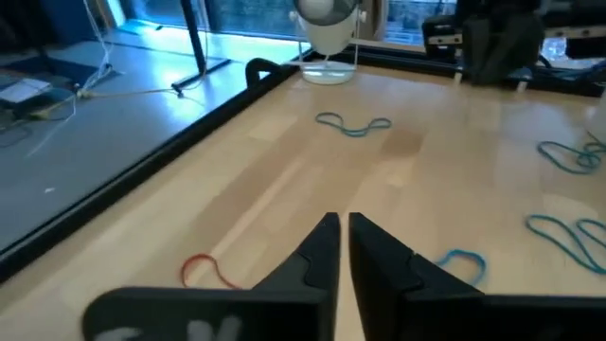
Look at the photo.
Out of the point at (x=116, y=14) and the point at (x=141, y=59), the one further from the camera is the point at (x=116, y=14).
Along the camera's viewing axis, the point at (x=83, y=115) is 2.46 m out.
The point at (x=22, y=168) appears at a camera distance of 1.90 m.
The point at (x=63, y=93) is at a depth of 2.82 m.
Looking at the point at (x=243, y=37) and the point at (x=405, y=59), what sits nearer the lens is the point at (x=405, y=59).
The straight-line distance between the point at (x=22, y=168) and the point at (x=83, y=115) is 0.71 m.
